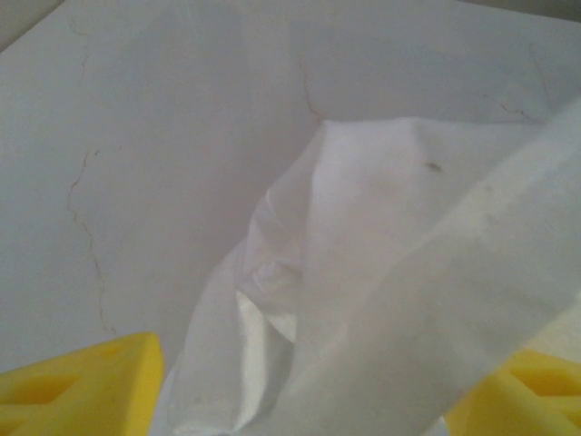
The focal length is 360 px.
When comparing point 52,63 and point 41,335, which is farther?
point 52,63

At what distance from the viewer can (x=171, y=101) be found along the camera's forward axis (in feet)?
1.32

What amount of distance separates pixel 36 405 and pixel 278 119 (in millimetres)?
354

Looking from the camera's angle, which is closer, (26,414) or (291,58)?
(26,414)

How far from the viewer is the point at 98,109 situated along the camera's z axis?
0.40 meters

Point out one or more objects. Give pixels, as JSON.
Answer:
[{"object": "shirt", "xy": [408, 272]}]

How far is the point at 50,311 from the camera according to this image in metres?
0.29

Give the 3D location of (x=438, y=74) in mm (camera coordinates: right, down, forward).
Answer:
(173, -167, 414)

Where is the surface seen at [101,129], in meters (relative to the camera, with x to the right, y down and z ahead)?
(-0.206, -0.095, 0.385)

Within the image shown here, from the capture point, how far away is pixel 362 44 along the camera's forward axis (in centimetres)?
44.7

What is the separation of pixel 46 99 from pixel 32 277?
226 mm

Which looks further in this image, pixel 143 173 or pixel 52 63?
pixel 52 63

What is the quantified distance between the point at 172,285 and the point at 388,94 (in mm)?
305

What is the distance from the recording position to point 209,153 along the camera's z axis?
14.35 inches

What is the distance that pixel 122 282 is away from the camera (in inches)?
11.71

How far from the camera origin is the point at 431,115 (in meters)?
0.38

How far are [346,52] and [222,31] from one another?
165 mm

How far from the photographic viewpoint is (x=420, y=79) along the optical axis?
0.41 meters
